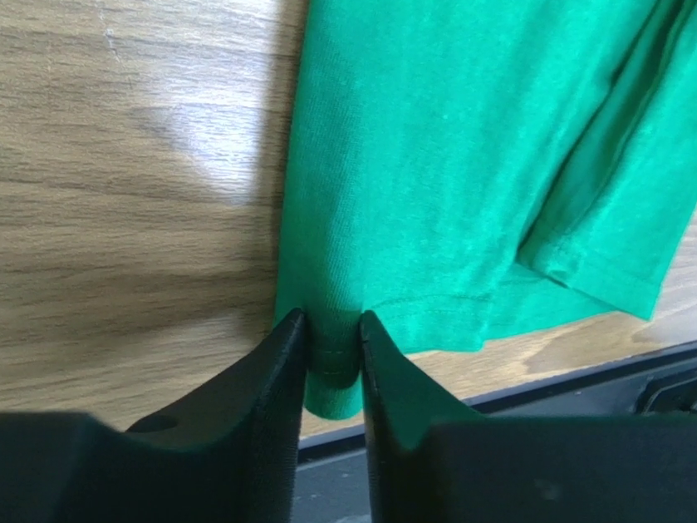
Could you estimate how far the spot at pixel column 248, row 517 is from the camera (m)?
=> I'd say 0.073 m.
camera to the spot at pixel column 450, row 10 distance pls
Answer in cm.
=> The spot at pixel column 450, row 10 sits about 14.3 cm away.
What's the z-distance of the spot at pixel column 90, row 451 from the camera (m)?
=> 0.038 m or so.
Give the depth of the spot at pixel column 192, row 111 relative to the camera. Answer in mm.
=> Depth: 124 mm.
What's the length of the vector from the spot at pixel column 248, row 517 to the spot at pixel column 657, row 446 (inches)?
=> Around 2.3 in.
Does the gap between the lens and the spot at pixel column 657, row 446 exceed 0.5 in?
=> yes
